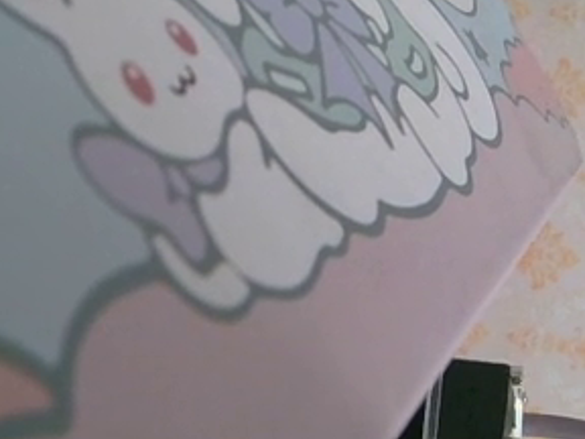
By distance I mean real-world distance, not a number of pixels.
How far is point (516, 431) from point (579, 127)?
0.539m
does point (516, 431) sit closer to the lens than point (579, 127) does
yes
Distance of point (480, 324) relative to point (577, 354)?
0.077m
